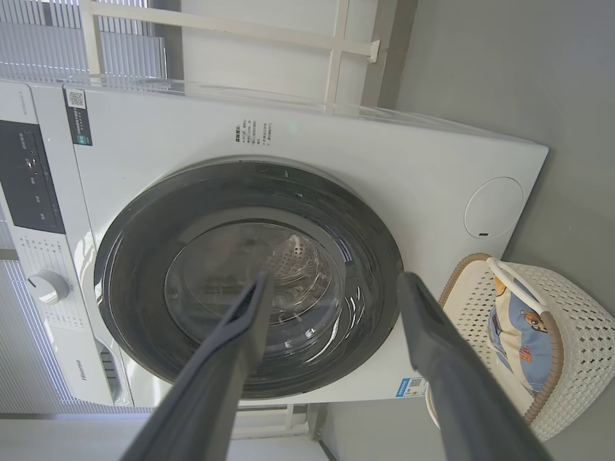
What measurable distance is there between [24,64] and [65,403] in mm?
1757

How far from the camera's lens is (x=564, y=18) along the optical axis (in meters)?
0.466

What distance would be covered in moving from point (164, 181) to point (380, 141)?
0.281 meters

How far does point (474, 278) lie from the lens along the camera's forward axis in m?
0.507

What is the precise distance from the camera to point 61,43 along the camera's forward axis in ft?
3.687

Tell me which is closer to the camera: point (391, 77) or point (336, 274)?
point (336, 274)

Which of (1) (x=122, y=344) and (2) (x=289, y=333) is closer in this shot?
(1) (x=122, y=344)

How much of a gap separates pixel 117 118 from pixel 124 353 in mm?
393

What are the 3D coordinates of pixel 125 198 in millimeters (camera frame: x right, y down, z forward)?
(-242, -42, 434)

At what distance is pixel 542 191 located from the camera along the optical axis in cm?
49.8

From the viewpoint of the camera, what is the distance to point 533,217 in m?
0.514

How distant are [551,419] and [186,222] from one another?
0.511 m

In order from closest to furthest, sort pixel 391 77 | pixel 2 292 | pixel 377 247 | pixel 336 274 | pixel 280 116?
pixel 280 116 → pixel 377 247 → pixel 336 274 → pixel 391 77 → pixel 2 292

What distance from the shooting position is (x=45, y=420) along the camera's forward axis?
181.2cm

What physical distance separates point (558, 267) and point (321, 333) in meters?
0.398

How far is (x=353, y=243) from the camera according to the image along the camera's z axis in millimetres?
458

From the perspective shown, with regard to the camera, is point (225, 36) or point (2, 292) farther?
point (2, 292)

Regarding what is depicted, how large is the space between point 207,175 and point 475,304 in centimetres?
48.2

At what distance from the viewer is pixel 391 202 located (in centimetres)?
47.8

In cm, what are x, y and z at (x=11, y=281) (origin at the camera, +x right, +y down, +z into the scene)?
(-135.6, 23.4, 147.9)

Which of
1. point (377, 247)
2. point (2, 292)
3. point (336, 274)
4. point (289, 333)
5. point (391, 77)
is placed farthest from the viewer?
point (2, 292)

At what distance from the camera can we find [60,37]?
3.654 feet

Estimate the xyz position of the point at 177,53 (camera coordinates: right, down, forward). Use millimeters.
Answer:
(-440, -602, 1089)
